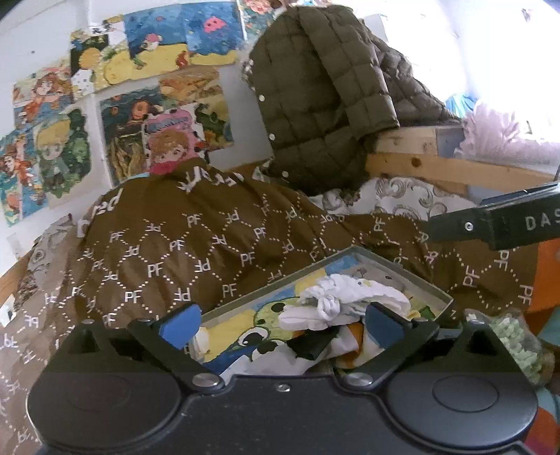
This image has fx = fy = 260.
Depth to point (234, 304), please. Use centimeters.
45.3 cm
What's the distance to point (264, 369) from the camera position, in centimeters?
28.6 cm
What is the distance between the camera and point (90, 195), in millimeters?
804 mm
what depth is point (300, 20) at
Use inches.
23.4 in
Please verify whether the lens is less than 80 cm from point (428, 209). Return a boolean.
true
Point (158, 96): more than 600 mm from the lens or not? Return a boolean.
true
